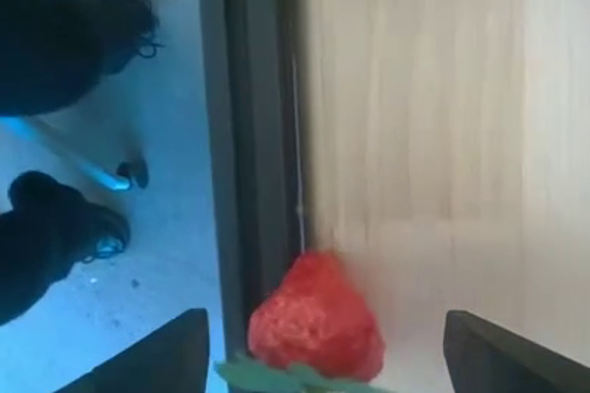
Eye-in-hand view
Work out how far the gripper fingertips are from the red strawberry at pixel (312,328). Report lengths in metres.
0.008 metres
